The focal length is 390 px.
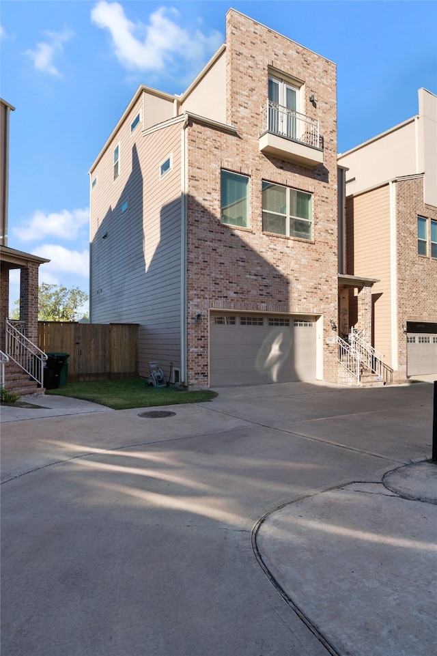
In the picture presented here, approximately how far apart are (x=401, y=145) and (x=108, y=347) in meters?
16.6

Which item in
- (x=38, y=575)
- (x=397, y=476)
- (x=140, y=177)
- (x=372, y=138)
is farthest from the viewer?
(x=372, y=138)

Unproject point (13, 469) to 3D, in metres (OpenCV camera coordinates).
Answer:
(-2.46, 1.71, 4.73)

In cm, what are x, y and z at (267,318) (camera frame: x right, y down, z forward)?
(166, -32, 1334)

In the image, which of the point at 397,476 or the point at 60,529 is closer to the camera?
the point at 60,529

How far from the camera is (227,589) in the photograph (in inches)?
96.9

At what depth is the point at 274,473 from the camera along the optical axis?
15.1 ft

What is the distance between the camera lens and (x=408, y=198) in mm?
17250

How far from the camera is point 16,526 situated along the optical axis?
3.31 m

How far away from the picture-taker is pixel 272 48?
13305 mm

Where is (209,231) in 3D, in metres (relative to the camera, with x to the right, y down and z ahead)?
(-0.28, -2.93, 11.88)

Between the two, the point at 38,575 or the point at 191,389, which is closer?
the point at 38,575

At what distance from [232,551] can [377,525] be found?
1.29m

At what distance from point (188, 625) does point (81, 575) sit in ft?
2.89

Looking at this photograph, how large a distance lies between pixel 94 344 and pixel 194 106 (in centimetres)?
973

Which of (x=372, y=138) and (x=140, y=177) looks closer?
(x=140, y=177)

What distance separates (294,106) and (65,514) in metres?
15.1

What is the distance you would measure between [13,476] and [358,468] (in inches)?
160

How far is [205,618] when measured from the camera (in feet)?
7.23

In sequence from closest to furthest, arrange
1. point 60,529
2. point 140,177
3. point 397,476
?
1. point 60,529
2. point 397,476
3. point 140,177

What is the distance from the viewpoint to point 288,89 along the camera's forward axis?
14.0 meters

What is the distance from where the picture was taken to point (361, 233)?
18.2 metres

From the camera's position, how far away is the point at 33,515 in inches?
138
